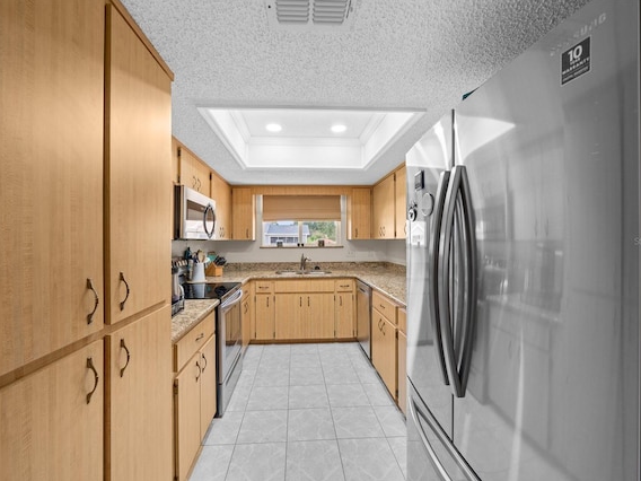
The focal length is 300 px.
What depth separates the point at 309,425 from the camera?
7.13ft

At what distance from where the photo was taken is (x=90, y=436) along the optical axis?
81 centimetres

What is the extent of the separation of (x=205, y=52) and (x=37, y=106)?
838mm

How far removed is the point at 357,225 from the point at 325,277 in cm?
95

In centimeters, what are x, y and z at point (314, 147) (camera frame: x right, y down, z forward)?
(-7, -104, 335)

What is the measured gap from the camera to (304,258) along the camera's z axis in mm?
4483

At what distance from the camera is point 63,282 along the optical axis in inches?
27.9

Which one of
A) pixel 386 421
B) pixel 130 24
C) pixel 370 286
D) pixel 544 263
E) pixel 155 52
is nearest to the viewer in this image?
pixel 544 263

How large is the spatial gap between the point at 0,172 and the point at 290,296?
3487 mm

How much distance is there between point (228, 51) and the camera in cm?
127

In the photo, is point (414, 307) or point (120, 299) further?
point (414, 307)

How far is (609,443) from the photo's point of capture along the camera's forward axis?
569 millimetres

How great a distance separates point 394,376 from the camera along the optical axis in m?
2.40

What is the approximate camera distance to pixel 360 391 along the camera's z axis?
2671 mm

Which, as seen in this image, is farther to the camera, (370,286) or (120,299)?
(370,286)

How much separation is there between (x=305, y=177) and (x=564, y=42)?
3.26 m

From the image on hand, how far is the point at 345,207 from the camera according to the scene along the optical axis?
14.9 ft

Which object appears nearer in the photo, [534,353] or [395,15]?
[534,353]

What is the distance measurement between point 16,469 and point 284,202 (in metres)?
4.00

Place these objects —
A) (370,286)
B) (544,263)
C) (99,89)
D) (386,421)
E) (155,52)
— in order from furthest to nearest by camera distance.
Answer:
(370,286)
(386,421)
(155,52)
(99,89)
(544,263)

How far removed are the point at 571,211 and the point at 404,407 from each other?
6.64ft

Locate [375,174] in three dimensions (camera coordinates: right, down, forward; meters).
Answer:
(0.66, -0.80, 3.63)

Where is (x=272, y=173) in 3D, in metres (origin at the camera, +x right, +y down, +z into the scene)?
(-0.57, -0.79, 3.51)
